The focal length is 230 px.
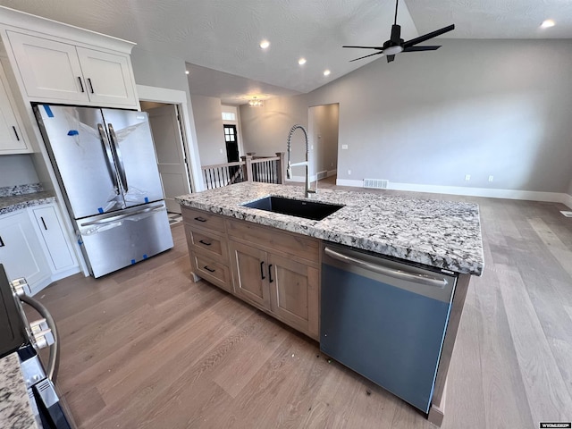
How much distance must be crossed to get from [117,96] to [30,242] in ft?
5.71

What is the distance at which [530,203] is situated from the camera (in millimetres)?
4559

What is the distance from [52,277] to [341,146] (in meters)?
6.38

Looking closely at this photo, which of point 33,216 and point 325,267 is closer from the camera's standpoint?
point 325,267

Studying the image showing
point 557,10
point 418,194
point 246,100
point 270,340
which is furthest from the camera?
point 246,100

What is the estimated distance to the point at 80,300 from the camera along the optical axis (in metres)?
2.17

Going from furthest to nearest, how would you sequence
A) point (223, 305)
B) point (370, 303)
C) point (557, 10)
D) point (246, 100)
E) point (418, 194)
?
point (246, 100) > point (418, 194) > point (557, 10) > point (223, 305) > point (370, 303)

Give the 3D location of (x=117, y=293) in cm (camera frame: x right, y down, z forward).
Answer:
(-168, 79, 226)

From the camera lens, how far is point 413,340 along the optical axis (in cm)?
105

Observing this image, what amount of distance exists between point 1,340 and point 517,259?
388 cm

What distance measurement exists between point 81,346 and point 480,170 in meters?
6.98

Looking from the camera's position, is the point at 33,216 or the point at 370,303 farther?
the point at 33,216

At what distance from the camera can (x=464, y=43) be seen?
181 inches

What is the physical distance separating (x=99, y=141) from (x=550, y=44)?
724cm

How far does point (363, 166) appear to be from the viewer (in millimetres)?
6328

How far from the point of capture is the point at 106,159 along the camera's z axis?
2344 millimetres

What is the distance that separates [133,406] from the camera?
50.6 inches

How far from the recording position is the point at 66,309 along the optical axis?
6.73ft

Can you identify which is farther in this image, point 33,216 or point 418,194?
point 418,194

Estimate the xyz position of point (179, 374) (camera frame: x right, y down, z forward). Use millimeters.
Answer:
(-684, 1021, 1450)

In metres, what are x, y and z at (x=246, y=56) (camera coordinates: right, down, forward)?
(-0.68, -2.68, 3.85)

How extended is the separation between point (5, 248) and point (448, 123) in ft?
23.8

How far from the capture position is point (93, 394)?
135 centimetres
